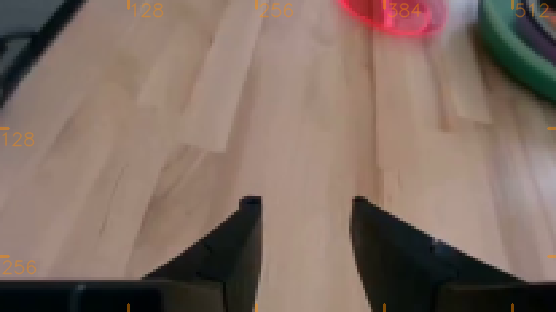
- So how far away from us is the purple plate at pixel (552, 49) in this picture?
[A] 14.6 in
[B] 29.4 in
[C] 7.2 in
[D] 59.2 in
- A
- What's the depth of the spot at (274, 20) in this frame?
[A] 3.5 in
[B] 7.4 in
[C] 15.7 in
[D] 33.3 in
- C
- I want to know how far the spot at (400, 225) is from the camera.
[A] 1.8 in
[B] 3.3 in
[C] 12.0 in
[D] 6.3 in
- B
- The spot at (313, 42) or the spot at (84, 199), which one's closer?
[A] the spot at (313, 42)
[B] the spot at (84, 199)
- B
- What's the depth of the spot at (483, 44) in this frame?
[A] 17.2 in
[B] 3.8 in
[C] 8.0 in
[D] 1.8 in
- A
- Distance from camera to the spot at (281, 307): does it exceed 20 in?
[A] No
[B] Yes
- A
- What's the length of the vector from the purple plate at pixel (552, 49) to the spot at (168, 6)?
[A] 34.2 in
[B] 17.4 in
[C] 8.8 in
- B
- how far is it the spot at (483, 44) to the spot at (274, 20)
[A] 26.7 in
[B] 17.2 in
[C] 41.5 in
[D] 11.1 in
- D
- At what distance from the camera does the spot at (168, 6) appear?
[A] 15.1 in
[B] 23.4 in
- A
